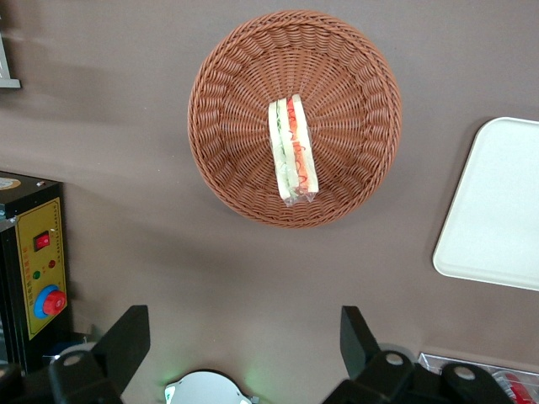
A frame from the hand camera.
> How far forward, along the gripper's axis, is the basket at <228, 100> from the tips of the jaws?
~35.5 cm
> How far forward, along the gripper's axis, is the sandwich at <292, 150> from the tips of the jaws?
~27.7 cm
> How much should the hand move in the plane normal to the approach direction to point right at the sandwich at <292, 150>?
4.1 cm to the right, 8.0 cm up
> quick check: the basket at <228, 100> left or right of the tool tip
left
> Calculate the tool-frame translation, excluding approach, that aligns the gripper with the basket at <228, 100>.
5.0 cm to the left, 15.4 cm up
